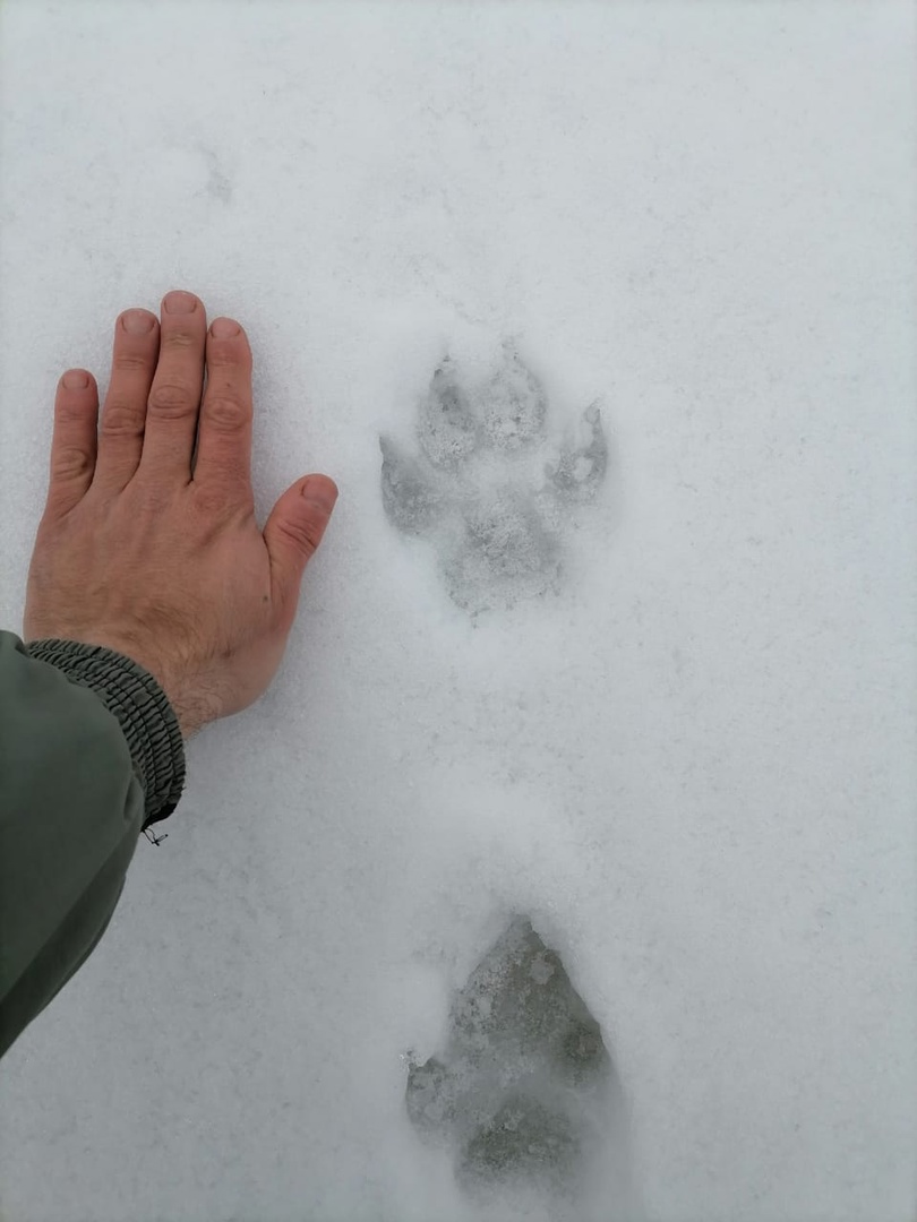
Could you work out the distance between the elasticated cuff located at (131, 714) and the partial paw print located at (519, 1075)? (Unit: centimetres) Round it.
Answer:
26 centimetres.
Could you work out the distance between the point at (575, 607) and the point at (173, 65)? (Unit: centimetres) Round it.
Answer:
33 centimetres.
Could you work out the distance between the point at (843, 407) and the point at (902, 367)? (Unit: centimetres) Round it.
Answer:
4 centimetres.
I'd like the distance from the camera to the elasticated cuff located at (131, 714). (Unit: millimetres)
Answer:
489 millimetres.
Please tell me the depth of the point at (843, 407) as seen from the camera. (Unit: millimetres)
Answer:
582 millimetres.
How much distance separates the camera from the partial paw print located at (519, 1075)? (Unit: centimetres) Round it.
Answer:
57 centimetres.
